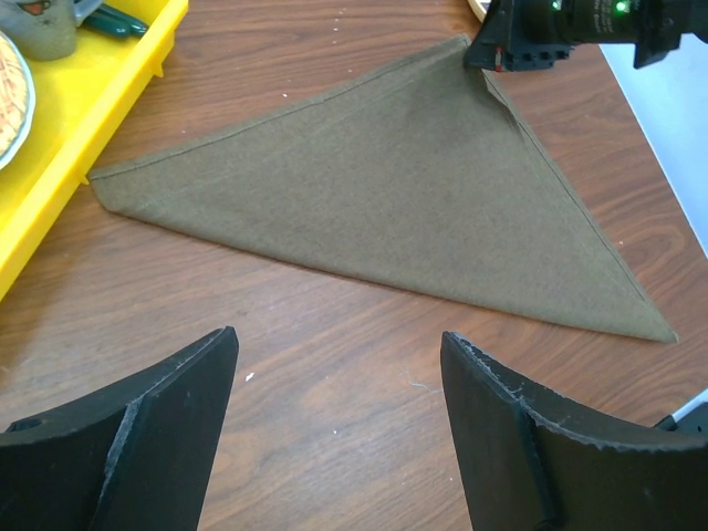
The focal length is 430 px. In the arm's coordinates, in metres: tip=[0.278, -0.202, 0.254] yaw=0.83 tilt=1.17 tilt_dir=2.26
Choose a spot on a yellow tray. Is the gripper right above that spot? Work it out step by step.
Yellow tray: pixel (90, 89)
Going straight down, the gripper lands at: (260, 379)
Offset right in the picture ≈ -0.166 m
Offset up in the picture ≈ 0.245 m
Picture right, in the arm's axes = (cos(yaw), sin(yaw)) = (cos(0.83), sin(0.83)) = (0.675, 0.738)
Picture up, in the arm's axes = (-sin(yaw), cos(yaw)) = (-0.738, 0.675)
Move = offset right * picture right + offset up * picture up = -0.166 * (0.675, 0.738) + 0.245 * (-0.738, 0.675) = (-0.293, 0.043) m
Target = tip + move = (0.278, -0.202) + (-0.293, 0.043) = (-0.015, -0.159) m
Distance to move = sqrt((-0.293)^2 + 0.043^2) = 0.296 m
Lined up (within 0.02 m)? 0.296 >= 0.02, so no
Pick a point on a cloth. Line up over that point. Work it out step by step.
Cloth: pixel (406, 179)
Going straight down, the gripper lands at: (260, 379)
Offset right in the picture ≈ 0.141 m
Offset up in the picture ≈ 0.212 m
Picture right, in the arm's axes = (cos(yaw), sin(yaw)) = (cos(0.83), sin(0.83)) = (0.675, 0.738)
Picture up, in the arm's axes = (-sin(yaw), cos(yaw)) = (-0.738, 0.675)
Move = offset right * picture right + offset up * picture up = 0.141 * (0.675, 0.738) + 0.212 * (-0.738, 0.675) = (-0.061, 0.247) m
Target = tip + move = (0.278, -0.202) + (-0.061, 0.247) = (0.217, 0.045) m
Distance to move = sqrt((-0.061)^2 + 0.247^2) = 0.254 m
Lined up to begin with (within 0.02 m)? 0.254 >= 0.02, so no
